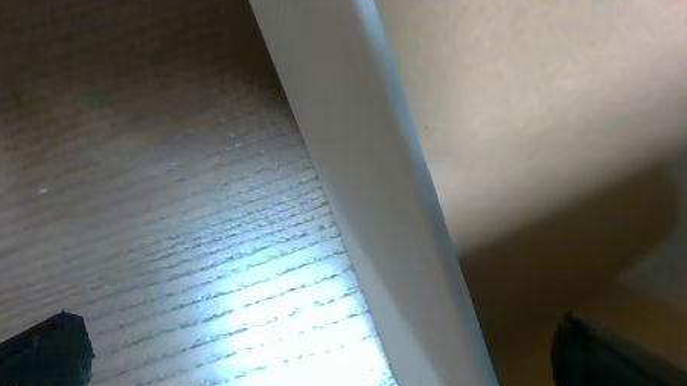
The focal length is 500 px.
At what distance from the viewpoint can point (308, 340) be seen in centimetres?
18.3

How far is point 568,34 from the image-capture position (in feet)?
0.613

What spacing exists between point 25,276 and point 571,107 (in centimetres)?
20.2

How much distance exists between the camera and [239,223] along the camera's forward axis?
0.167 m

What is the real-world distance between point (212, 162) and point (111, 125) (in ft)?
0.108

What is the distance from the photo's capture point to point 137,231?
15.8 centimetres

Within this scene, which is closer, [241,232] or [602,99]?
[241,232]

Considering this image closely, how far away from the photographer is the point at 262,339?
0.584ft

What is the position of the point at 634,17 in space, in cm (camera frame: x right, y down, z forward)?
(11.2, -6.8, 19.3)

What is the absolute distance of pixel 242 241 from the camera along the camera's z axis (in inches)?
6.65

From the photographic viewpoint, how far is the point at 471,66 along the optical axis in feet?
0.587

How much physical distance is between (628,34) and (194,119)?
0.167 meters

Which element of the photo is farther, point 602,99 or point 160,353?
point 602,99

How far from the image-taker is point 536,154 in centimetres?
19.4

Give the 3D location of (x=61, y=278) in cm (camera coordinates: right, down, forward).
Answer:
(-9.1, 2.7, 15.5)

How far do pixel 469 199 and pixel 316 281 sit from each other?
6.5 centimetres

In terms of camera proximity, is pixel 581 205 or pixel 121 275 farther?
pixel 581 205

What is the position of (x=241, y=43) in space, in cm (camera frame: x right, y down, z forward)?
(-3.3, -4.8, 15.6)

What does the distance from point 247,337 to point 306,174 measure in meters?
0.062

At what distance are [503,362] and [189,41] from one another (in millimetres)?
166

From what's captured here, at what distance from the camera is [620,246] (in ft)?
0.700
